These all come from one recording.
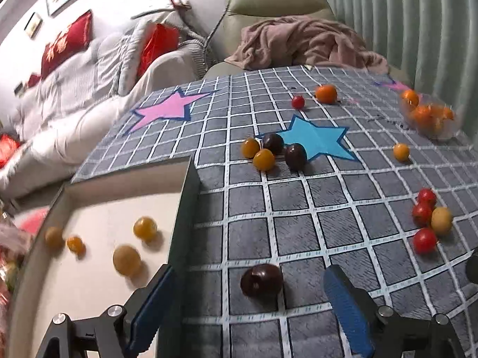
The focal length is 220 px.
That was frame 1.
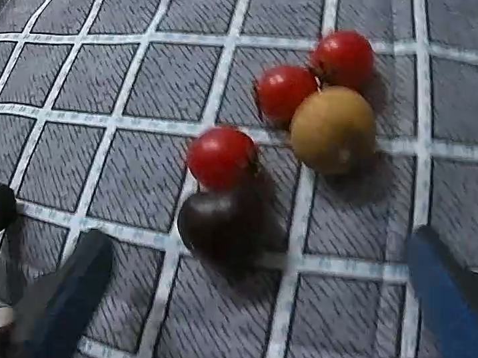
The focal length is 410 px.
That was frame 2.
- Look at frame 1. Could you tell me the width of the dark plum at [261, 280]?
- 2.7 cm
